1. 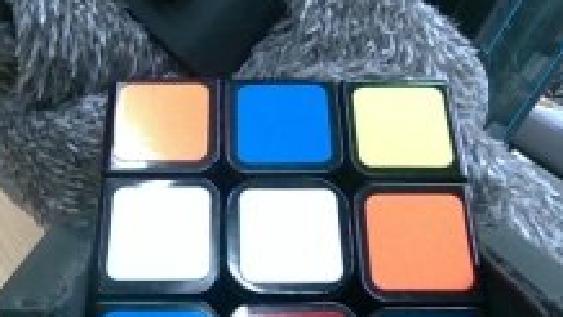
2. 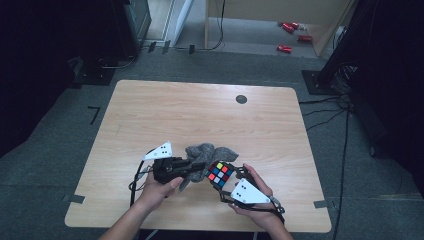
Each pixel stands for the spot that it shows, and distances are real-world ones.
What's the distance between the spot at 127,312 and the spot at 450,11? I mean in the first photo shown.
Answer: About 146.3cm
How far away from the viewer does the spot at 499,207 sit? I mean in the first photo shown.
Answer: About 13.1cm
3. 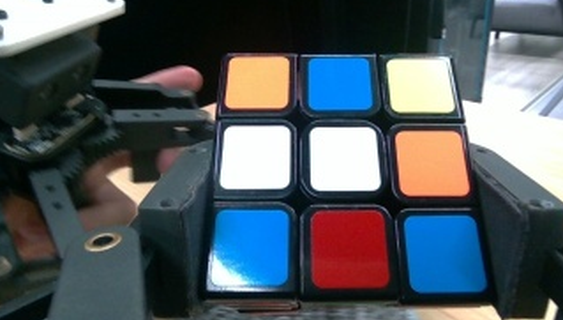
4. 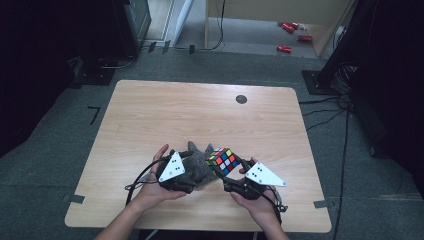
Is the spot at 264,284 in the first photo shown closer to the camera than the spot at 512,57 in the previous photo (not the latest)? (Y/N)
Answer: Y
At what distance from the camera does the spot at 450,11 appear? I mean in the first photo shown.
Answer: About 142.8cm
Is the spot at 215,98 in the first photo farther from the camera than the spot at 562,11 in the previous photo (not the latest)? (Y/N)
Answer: N
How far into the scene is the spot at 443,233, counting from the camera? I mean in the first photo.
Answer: About 8.7cm
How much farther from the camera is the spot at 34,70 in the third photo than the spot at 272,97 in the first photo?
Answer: 5.9cm
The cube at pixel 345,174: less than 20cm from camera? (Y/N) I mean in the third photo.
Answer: Y
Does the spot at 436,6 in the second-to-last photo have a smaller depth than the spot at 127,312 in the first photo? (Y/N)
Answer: N
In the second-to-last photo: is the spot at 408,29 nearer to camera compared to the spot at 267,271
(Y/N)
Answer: N
